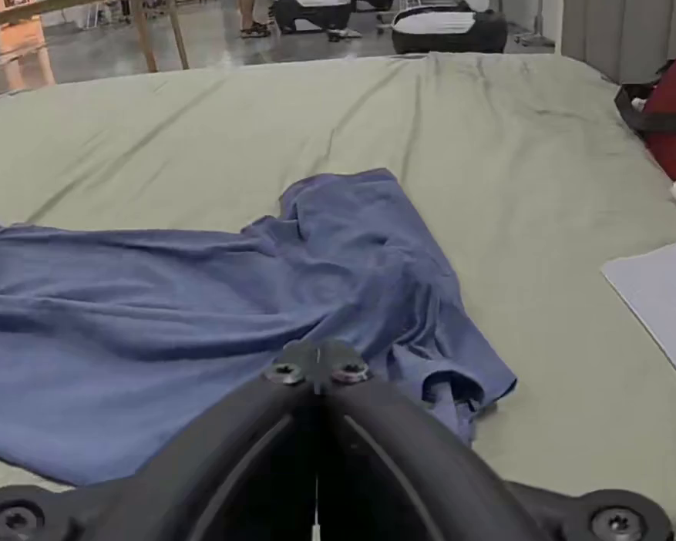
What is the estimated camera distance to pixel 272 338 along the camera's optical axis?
34.1 cm

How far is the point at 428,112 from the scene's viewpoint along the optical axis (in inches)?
28.73

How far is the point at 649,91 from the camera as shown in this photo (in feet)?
2.01

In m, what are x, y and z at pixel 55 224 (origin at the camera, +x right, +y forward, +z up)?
(-0.370, 0.496, 0.042)

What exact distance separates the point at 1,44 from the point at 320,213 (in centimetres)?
806.3

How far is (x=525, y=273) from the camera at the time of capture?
1.333 ft

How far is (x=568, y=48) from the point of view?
96.7 cm

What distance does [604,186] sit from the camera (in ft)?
1.66

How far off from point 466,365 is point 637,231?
297mm

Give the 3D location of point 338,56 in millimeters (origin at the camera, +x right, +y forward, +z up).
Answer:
(14, 2847, 1511)

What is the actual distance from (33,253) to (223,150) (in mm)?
331

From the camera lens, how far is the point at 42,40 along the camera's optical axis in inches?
208.44

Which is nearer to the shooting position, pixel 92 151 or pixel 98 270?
pixel 98 270

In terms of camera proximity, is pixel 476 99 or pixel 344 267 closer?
pixel 344 267

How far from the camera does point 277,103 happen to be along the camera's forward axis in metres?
0.81

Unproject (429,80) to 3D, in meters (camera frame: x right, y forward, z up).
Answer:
(0.206, 0.878, 0.407)

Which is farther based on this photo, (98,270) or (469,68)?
(469,68)

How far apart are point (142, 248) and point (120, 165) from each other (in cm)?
26.3

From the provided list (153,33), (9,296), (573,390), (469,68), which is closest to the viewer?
(573,390)

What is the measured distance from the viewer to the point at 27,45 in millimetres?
5158

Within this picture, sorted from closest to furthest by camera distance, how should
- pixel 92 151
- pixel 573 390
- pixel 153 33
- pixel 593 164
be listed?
pixel 573 390 → pixel 593 164 → pixel 92 151 → pixel 153 33

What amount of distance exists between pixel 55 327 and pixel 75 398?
0.10 m

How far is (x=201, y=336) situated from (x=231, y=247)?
0.383ft
